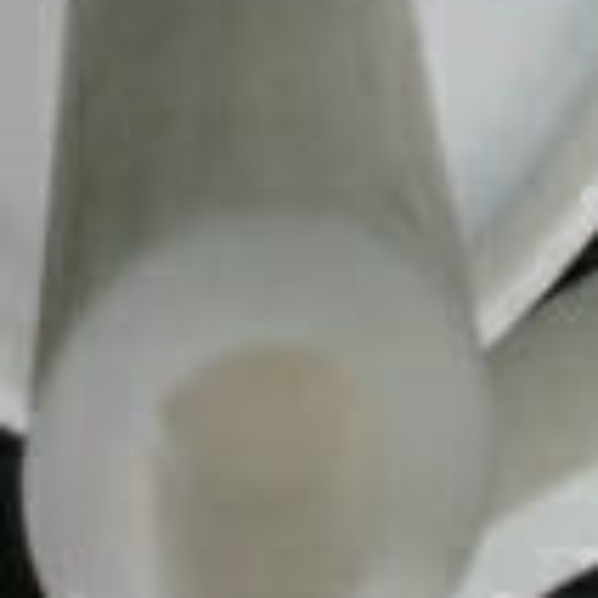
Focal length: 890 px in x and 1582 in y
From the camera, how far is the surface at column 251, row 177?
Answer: 7.4 cm
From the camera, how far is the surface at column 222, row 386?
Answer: 8.9 cm
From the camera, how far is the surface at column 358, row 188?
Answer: 7.6 cm
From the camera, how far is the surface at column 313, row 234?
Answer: 7.4 cm
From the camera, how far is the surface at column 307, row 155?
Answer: 7.6 cm
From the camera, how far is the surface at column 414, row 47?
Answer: 9.6 cm
